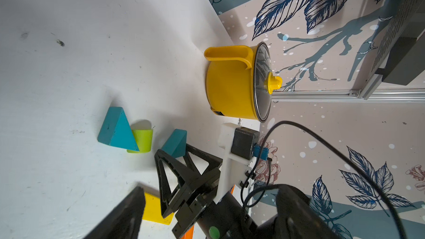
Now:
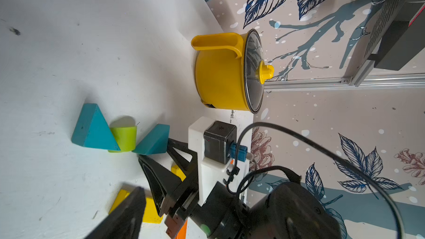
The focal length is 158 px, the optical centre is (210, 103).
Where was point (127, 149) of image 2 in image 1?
[144, 150]
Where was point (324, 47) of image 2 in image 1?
[332, 59]
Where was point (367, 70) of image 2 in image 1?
[375, 83]
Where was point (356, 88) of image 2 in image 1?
[365, 101]
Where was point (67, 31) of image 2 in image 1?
[100, 43]
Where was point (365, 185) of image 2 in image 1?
[376, 201]
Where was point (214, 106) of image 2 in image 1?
[222, 114]
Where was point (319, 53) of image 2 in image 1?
[326, 65]
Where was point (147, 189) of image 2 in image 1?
[158, 190]
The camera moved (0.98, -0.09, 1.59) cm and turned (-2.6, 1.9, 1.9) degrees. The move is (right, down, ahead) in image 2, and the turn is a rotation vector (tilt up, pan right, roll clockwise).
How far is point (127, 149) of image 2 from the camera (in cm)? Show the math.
Match in image 1: (144, 150)
Lens distortion: small
Without the rotation = (144, 150) rotated by (2.6, -1.9, -1.9) degrees = (140, 145)
Disparity in x = 140 - 127 = 13 px
Pixels from centre = 140 - 210 = -70 px
Depth = (focal length * move right - pixels from centre * move ahead) / disparity = (158 * 0.98 - (-70) * 1.59) / 13 = (154.84 - (-111.3)) / 13 = 266.14 / 13 = 20.5 cm
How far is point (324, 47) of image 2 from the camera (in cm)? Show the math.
Match in image 1: (332, 59)
Lens distortion: small
Without the rotation = (332, 59) rotated by (2.6, -1.9, -1.9) degrees = (324, 48)
Disparity in y = 48 - 47 = 1 px, too small to triangulate
Depth ~ 55.5 cm
